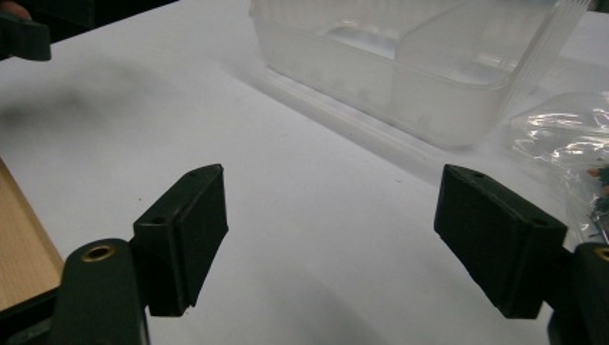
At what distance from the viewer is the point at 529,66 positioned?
172 mm

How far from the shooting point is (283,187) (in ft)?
0.640

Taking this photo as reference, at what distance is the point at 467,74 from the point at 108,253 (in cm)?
28.4

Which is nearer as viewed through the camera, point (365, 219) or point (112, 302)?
point (112, 302)

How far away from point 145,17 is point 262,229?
433 millimetres

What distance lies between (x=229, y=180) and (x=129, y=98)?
0.525ft

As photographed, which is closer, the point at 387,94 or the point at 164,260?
the point at 164,260

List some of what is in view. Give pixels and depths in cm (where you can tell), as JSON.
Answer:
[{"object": "tub", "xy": [410, 65]}, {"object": "bag", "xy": [573, 157], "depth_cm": 18.8}]

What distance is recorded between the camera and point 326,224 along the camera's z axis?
0.568 feet

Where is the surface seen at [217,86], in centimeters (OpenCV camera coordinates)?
(-8.0, -7.9, 29.1)

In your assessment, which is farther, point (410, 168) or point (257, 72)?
point (257, 72)

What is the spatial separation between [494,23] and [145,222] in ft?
0.972

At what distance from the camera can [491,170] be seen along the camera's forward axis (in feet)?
0.619

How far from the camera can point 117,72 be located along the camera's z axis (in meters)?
0.330

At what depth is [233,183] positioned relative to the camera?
20.2cm

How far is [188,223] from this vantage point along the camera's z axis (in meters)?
0.072

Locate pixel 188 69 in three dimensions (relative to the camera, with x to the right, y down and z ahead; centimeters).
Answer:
(-11.9, -10.6, 32.1)

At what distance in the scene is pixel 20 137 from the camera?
10.23 inches
